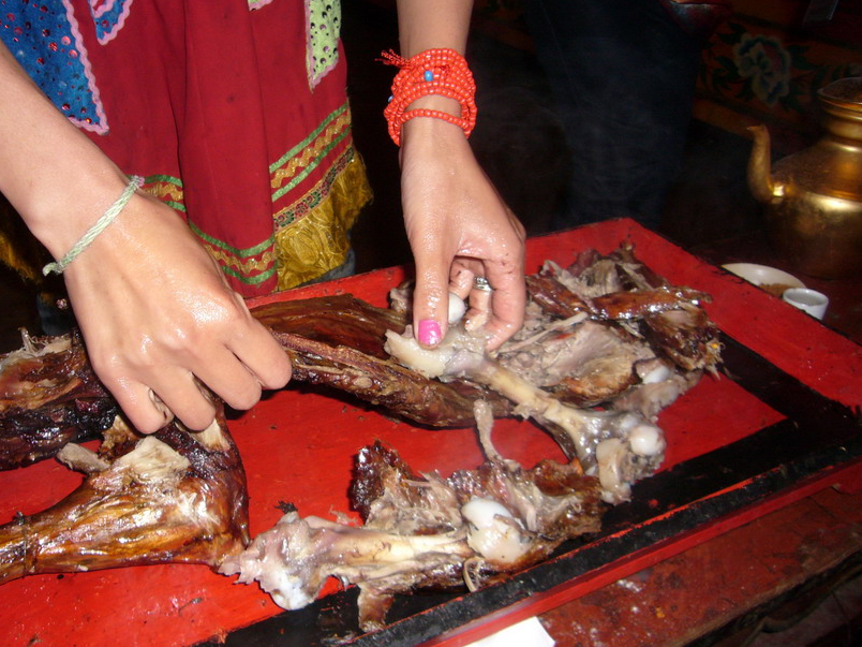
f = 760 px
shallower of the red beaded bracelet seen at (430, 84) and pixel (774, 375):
the red beaded bracelet seen at (430, 84)
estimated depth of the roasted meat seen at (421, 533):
47.2 cm
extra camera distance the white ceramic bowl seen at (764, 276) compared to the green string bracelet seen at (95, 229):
42.5 cm
